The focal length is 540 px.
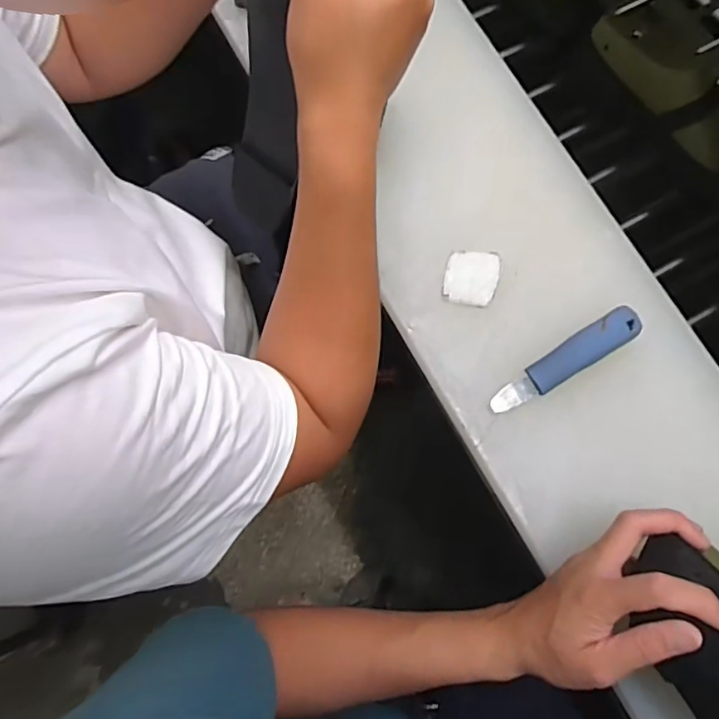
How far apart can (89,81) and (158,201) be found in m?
0.113

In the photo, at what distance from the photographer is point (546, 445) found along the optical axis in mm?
479

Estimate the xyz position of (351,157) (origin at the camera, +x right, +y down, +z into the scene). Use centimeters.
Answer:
(-0.5, -12.1, 32.3)

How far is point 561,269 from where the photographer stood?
0.515m

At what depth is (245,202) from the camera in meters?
0.461

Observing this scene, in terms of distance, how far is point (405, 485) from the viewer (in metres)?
1.119

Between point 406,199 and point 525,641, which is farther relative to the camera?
point 406,199

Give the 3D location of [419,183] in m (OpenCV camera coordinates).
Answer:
(0.060, -0.176, 0.537)

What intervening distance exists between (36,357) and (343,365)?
0.209m

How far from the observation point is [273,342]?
15.05 inches

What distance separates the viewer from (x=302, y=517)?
118.7 centimetres

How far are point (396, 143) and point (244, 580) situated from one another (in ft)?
3.183

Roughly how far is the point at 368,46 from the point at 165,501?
0.853ft

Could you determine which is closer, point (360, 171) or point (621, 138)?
point (360, 171)

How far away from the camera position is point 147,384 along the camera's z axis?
24.3 centimetres

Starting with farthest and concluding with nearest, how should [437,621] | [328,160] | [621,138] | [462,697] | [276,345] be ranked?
[621,138], [462,697], [437,621], [276,345], [328,160]

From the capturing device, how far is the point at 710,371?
492 mm

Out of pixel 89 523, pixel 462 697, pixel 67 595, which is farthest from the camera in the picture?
pixel 462 697

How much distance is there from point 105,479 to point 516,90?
1.799 ft

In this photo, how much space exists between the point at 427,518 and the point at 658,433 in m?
0.693

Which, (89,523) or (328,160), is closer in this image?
(89,523)

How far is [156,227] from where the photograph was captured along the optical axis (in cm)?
47.2

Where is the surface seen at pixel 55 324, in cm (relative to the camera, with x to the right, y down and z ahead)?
(-11.7, -1.3, 21.1)
